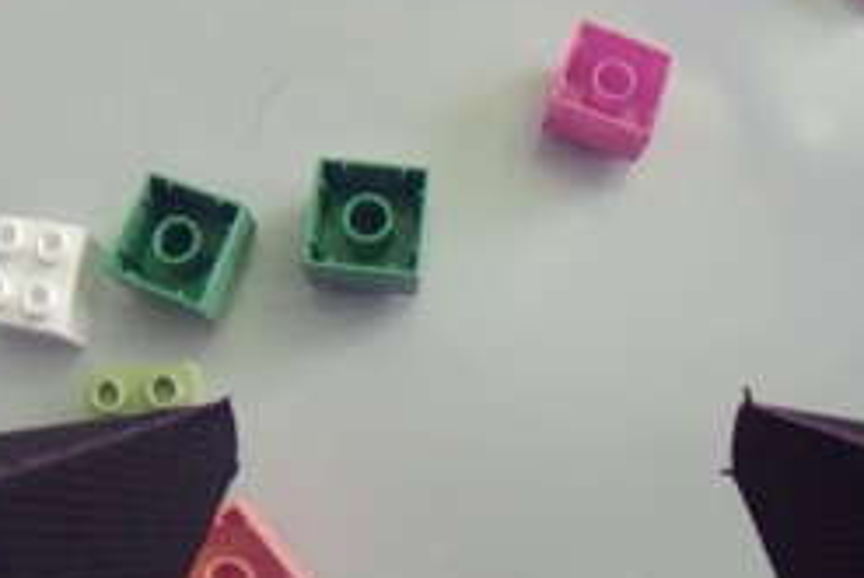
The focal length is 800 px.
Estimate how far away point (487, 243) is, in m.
0.234
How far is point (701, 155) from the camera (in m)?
0.250
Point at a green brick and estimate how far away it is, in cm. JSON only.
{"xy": [369, 194], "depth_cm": 22.3}
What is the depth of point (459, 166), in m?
0.242
